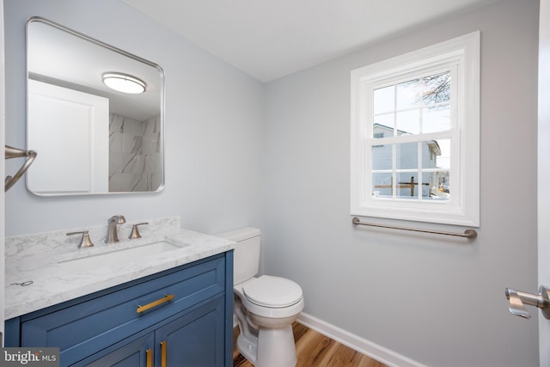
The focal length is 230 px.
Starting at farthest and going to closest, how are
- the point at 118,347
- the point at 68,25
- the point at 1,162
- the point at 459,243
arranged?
the point at 459,243 → the point at 68,25 → the point at 118,347 → the point at 1,162

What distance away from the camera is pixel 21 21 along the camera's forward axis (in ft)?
3.45

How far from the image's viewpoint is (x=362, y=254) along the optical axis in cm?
177

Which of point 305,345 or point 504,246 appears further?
point 305,345

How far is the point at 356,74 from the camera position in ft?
5.84

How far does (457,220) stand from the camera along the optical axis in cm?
140

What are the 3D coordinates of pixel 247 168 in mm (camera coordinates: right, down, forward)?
(-261, -137, 2180)

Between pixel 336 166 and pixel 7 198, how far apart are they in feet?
6.19

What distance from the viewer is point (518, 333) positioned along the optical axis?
1.25m

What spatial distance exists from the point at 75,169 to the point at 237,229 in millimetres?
1202

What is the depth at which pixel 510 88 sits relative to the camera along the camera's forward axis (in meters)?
1.26

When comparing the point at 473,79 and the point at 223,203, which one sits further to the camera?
the point at 223,203

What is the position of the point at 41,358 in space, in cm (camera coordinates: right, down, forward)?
(-70, 53, 70)

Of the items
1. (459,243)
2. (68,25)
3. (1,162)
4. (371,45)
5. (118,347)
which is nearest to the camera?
(1,162)

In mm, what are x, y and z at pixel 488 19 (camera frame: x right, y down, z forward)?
(1206, -927, 1316)

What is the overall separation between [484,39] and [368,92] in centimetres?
69

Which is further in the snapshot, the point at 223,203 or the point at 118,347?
the point at 223,203

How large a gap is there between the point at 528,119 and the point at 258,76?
1.93m

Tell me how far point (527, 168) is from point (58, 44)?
2.47 meters

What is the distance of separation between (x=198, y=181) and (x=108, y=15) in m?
1.09

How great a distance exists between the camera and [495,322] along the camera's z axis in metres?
1.31

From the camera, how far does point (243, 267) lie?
1872 millimetres

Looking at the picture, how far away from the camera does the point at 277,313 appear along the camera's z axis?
1474 mm
